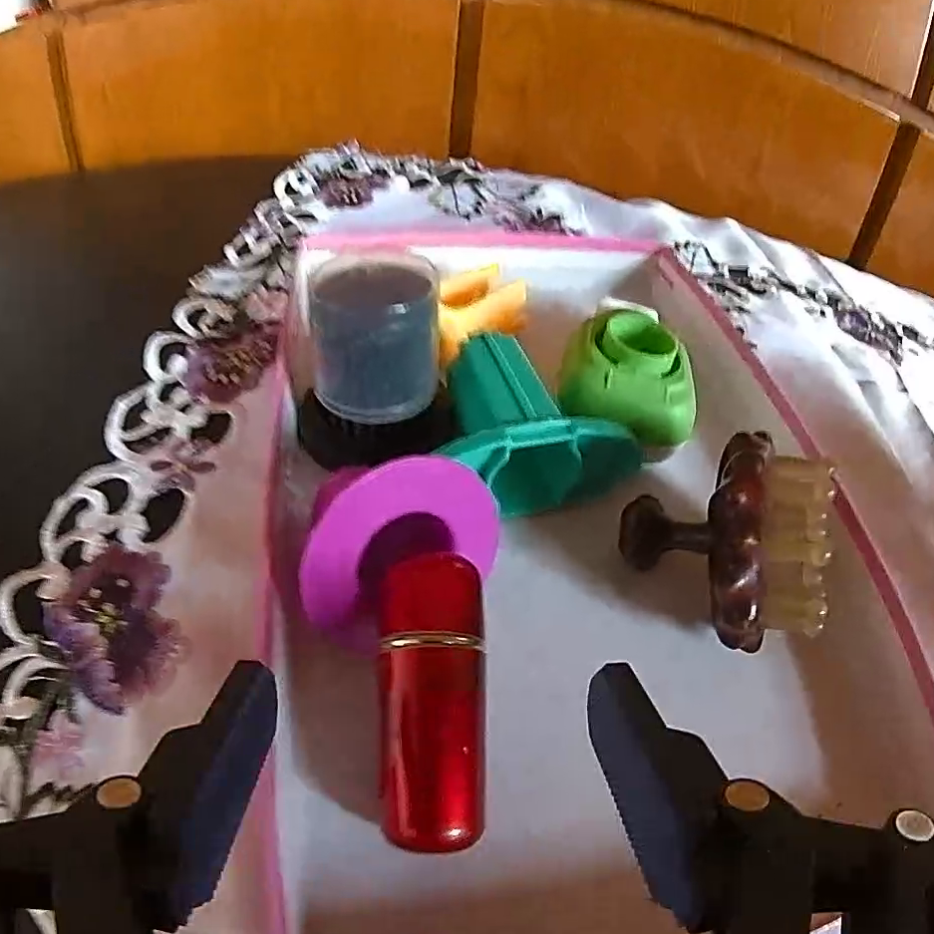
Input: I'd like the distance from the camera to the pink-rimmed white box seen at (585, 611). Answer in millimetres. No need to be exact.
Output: 184 mm
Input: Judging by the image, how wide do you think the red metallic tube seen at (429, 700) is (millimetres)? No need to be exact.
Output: 25 mm
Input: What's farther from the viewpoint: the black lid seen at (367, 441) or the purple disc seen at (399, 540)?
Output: The black lid
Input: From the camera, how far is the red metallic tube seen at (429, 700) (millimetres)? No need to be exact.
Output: 137 mm
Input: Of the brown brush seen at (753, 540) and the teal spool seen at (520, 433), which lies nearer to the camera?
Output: The brown brush
